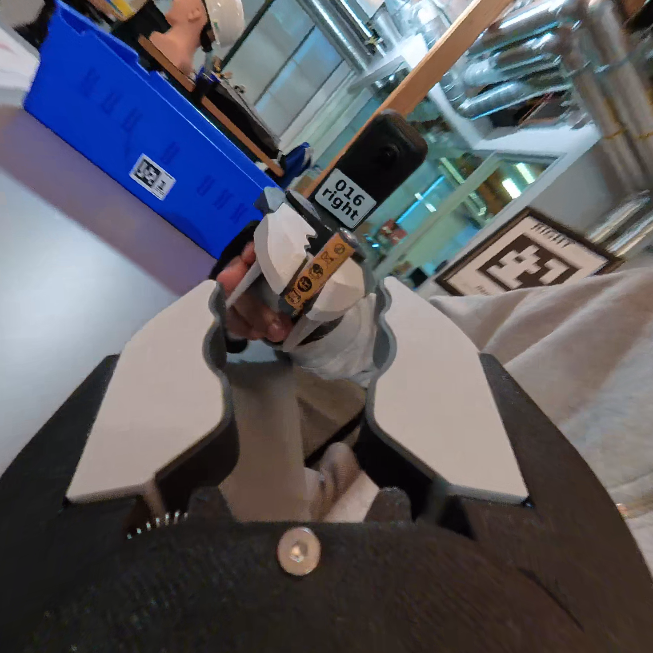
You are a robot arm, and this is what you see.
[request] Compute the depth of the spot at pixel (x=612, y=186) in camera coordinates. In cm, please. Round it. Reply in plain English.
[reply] It's about 290 centimeters away.
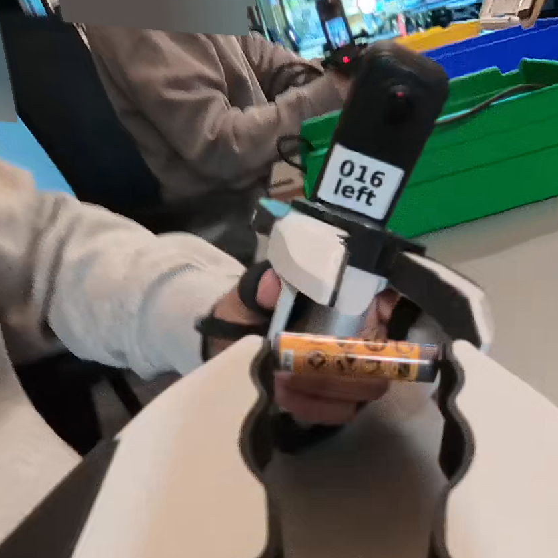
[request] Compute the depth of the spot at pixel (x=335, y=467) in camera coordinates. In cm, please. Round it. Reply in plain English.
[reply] It's about 26 centimeters away.
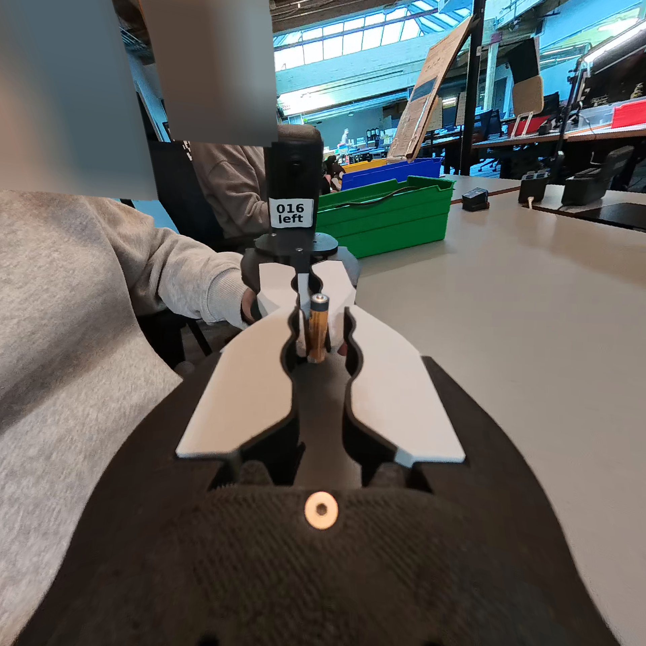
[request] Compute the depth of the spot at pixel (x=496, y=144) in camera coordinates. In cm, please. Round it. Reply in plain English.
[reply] It's about 225 centimeters away.
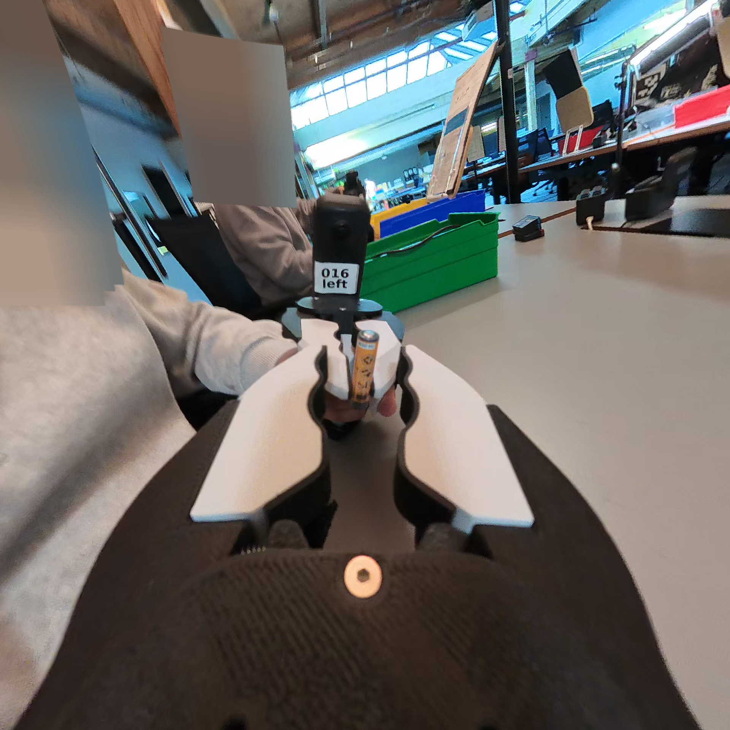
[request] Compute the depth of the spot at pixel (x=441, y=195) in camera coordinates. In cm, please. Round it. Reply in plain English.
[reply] It's about 122 centimeters away.
